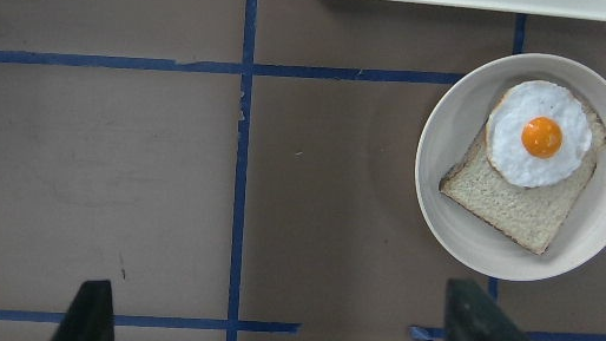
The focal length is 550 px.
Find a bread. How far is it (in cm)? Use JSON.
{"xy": [528, 214], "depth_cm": 48.1}
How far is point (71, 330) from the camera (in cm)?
11.9
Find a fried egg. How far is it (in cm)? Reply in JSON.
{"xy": [539, 136], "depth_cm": 46.2}
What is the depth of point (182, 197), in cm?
49.6
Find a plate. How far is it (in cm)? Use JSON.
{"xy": [458, 118], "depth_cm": 48.7}
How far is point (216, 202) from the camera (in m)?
0.497
